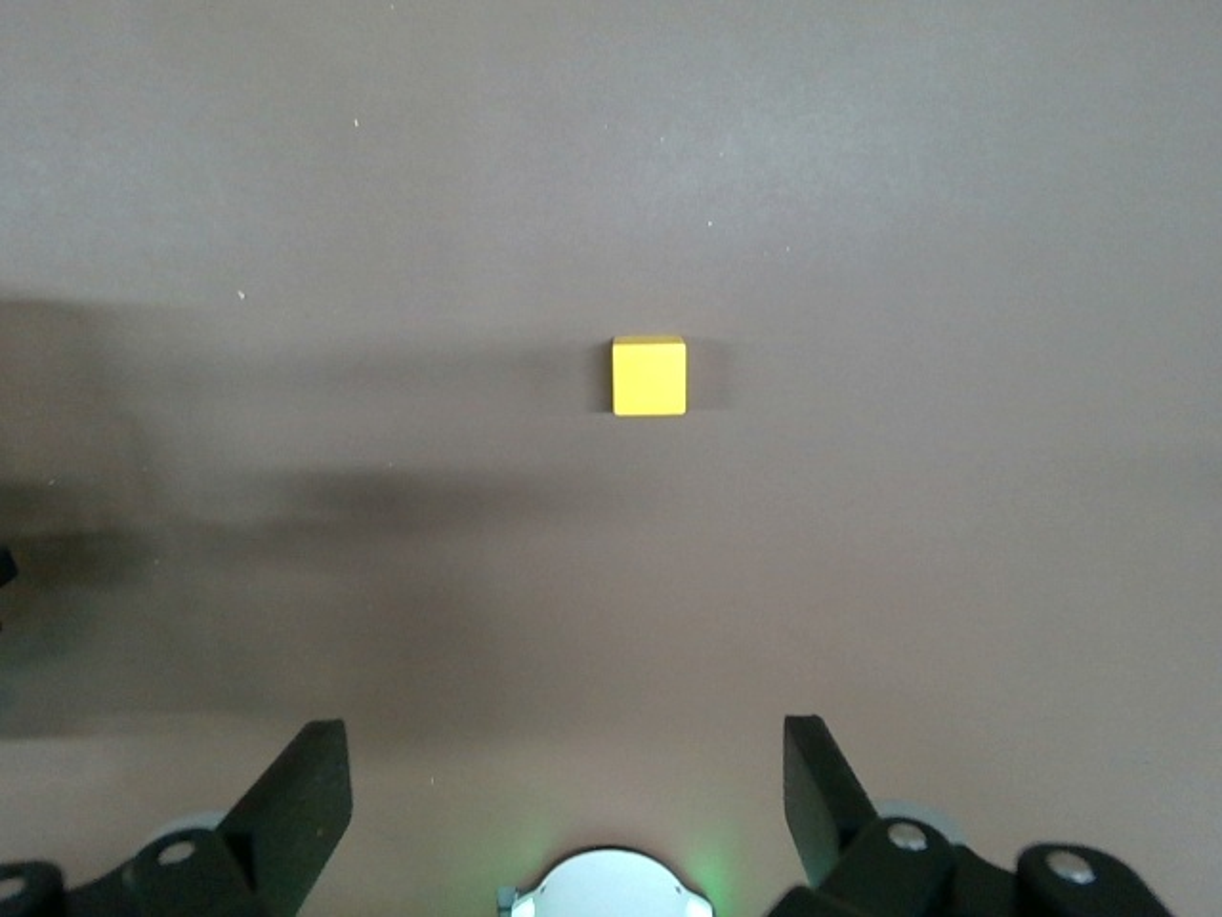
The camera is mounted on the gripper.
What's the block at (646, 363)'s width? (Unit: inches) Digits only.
2.0
